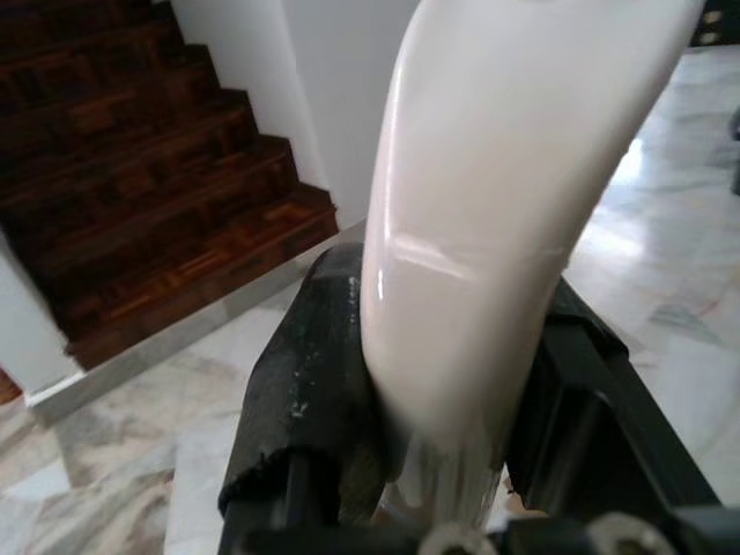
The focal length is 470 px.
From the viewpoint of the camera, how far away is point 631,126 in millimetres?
79

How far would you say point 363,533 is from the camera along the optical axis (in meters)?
0.087

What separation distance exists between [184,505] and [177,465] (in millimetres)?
108

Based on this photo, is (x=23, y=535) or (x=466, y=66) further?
(x=23, y=535)

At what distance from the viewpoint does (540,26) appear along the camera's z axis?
7.5 cm

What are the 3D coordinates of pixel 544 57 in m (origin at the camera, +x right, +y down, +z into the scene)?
(0.028, -0.035, 0.076)

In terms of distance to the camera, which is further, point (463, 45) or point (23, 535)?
point (23, 535)

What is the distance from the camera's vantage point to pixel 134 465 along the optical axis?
106.3 centimetres

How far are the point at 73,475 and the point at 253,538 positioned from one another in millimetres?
1266

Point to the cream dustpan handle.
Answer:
(485, 230)

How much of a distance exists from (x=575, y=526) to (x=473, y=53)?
0.085 metres

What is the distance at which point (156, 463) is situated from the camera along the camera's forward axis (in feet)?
3.465

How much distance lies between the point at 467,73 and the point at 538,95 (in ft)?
0.043

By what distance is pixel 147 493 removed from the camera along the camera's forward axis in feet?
3.275

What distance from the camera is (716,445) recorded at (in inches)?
33.20

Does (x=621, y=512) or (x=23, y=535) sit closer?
(x=621, y=512)

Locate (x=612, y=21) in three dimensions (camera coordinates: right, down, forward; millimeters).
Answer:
(37, -38, 72)

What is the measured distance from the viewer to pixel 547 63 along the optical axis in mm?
76
